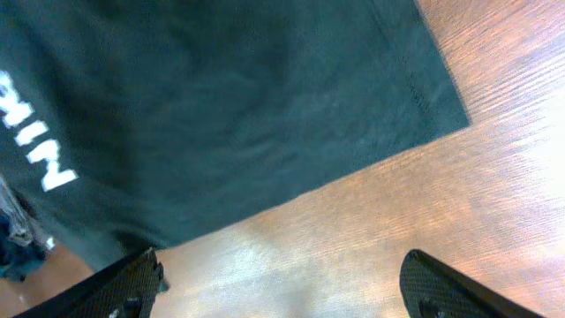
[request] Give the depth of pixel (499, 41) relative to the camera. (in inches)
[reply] 6 inches.
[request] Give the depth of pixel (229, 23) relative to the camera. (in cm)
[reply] 22 centimetres.
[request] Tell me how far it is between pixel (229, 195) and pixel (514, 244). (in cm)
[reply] 24 centimetres.
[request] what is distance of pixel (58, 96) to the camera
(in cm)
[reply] 36 centimetres.
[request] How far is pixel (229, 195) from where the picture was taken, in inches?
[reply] 12 inches.
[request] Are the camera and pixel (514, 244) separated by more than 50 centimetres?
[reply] No.
